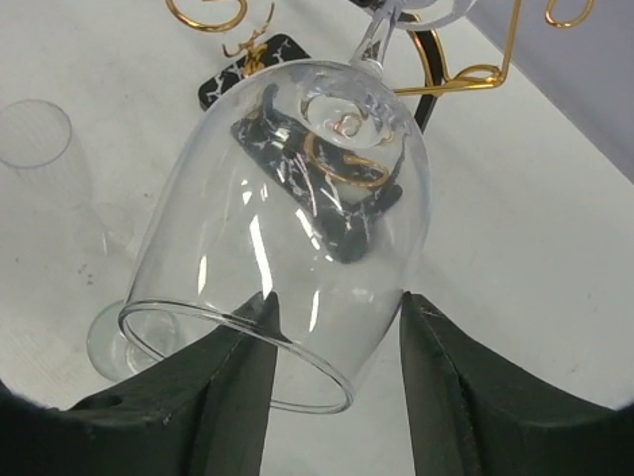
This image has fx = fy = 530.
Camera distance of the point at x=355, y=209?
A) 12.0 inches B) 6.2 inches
B)

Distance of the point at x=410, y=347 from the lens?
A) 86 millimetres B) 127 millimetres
B)

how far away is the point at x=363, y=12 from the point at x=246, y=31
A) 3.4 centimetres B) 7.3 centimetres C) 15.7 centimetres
C)

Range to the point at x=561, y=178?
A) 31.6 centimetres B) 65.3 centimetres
B)

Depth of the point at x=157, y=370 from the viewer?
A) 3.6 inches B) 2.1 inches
A)

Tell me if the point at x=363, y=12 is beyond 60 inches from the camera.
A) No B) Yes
A)

